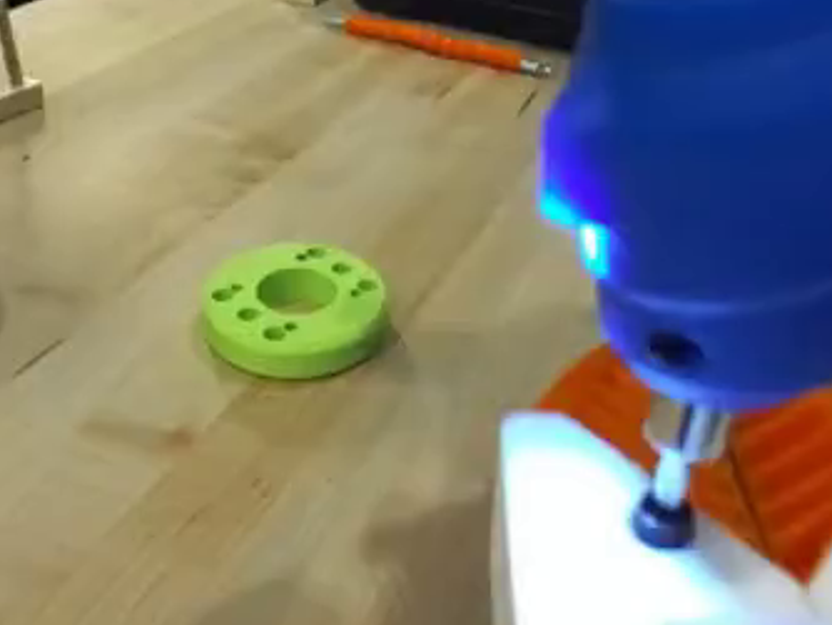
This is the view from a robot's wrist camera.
What does the green disc measure across? (in cm) -> Around 8.3 centimeters, I'd say.
Camera-to-green disc range? (in cm) -> I'd estimate 45.0 centimeters.
